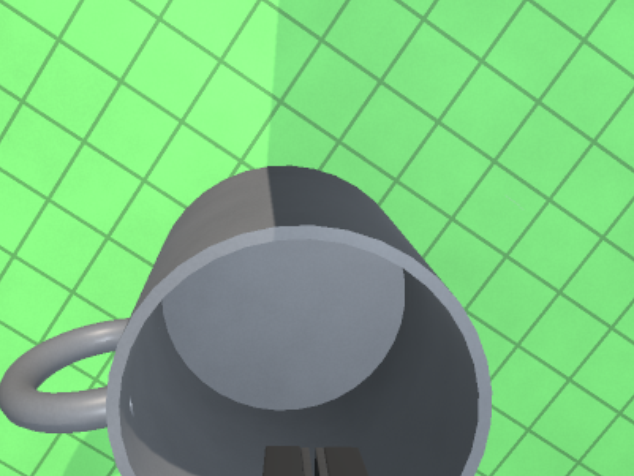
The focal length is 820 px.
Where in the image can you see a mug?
(275,364)

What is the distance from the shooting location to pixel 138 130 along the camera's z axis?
26.1cm

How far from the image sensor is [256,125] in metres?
0.264

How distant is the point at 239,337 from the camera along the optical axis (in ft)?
0.903

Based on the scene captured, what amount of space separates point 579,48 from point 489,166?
0.148 feet

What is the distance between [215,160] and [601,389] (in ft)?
0.510

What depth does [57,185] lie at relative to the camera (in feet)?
0.864

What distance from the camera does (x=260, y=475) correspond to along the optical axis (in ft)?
0.774

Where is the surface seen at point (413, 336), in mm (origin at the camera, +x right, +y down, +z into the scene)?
(30, 31, 259)

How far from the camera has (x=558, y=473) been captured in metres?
0.300

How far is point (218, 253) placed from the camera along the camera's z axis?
175 millimetres

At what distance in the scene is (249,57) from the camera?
259mm

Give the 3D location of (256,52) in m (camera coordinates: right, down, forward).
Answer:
(-0.019, -0.058, 0.259)
